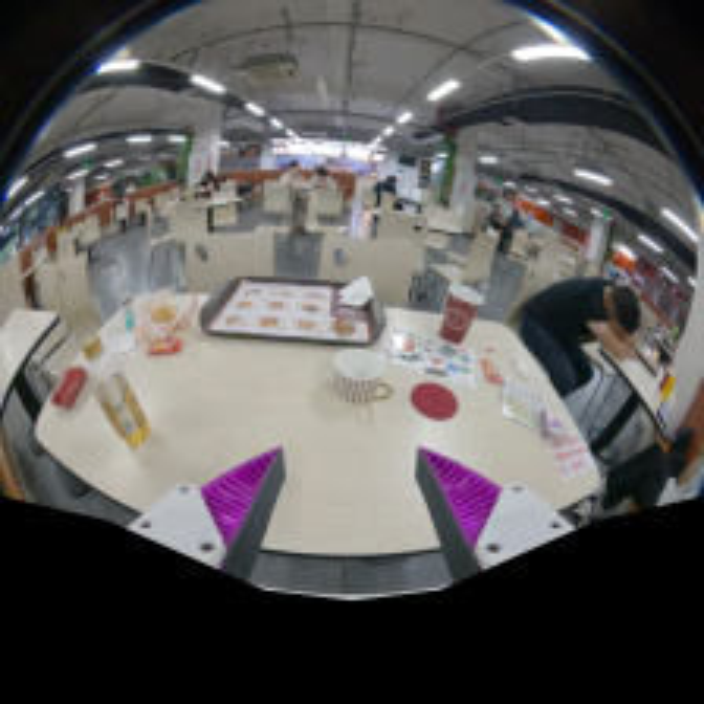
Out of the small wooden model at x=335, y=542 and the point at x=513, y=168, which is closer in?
No small wooden model visible

Quick one: depth of the red coaster? A rough figure will do.
0.5 meters

Calculate the distance from the point at x=161, y=271 to the point at x=165, y=397. A rough figure will do.
3.2 meters

At which pixel can you see any table, and how far away, in meters?
x=315, y=441, 0.4 meters

